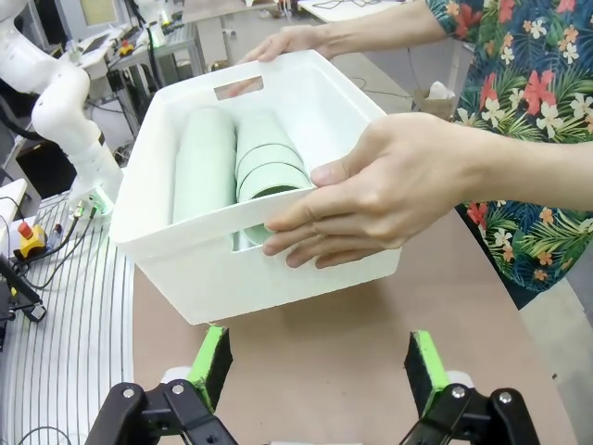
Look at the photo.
How far is the spot at pixel (319, 352) from me, looking through this camera, in m?
Answer:
0.443 m.
please estimate depth for the basket @ (194, 264)
Report lengths in m.
Answer:
0.286 m.
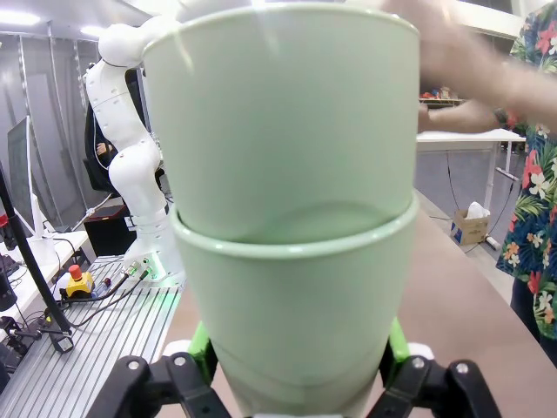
How far is the nested cups @ (291, 262) from me, looking through this camera, in m?
Answer:
0.068 m.
please estimate depth for the spot at pixel (406, 47)
Report lengths in m.
Answer:
0.060 m.
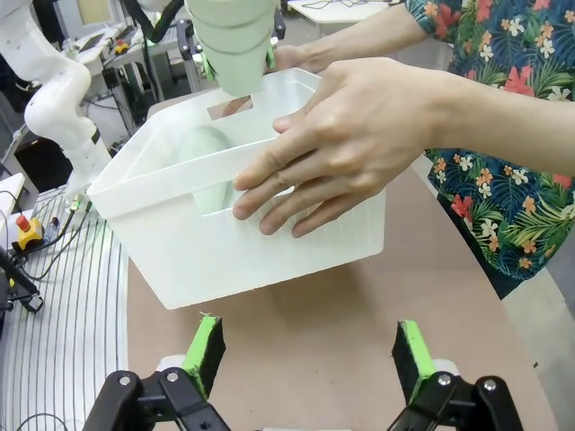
How far is the spot at pixel (31, 267) from me, looking through this camera, in m?
Answer:
0.726 m.
please estimate depth for the basket @ (225, 243)
Report lengths in m.
Answer:
0.294 m.
